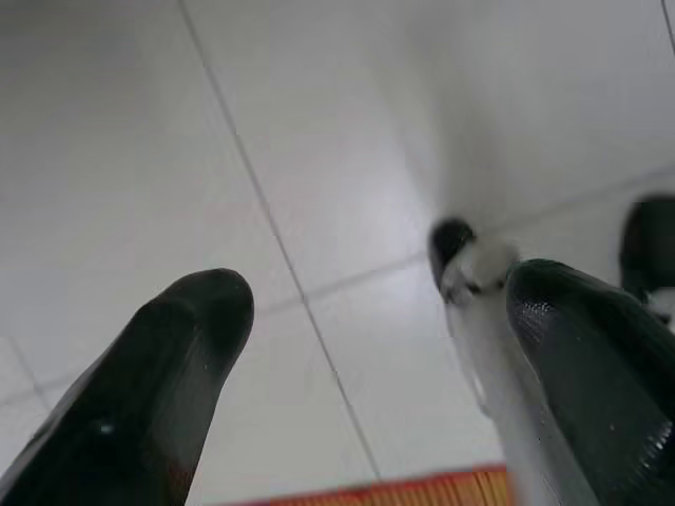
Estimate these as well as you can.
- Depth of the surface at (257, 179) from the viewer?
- 25.2in or so.
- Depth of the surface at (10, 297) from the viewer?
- 34.1in or so.
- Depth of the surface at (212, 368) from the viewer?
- 3.2in or so.
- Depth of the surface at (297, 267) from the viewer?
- 25.8in or so.
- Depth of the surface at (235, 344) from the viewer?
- 3.7in or so.
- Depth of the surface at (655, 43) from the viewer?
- 21.0in or so.
